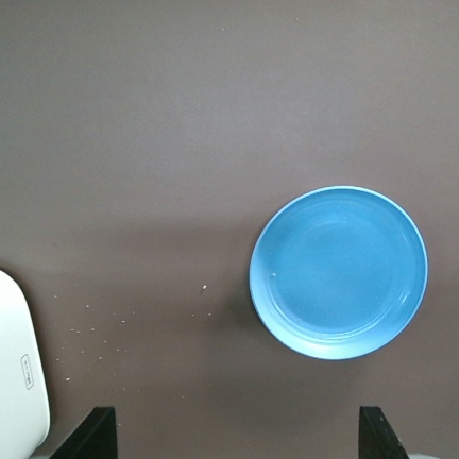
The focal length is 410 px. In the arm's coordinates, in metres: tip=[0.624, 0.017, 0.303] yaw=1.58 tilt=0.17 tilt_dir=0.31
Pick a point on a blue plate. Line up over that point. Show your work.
Blue plate: at (340, 268)
Where the gripper would land: (241, 248)
Offset right in the image ≈ 0.113 m
Offset up in the image ≈ -0.026 m
Image right, in the arm's axes = (cos(yaw), sin(yaw)) = (cos(1.58), sin(1.58)) = (-0.009, 1.000)
Image up, in the arm's axes = (-sin(yaw), cos(yaw)) = (-1.000, -0.009)
Move = offset right · image right + offset up · image up = 0.113 · (-0.009, 1.000) + (-0.026) · (-1.000, -0.009) = (0.025, 0.113) m
Target = tip + move = (0.624, 0.017) + (0.025, 0.113) = (0.649, 0.130) m
Distance to move = √(0.025² + 0.113²) = 0.116 m
Lined up before moving (within 0.02 m)? 0.116 ≥ 0.02, so no
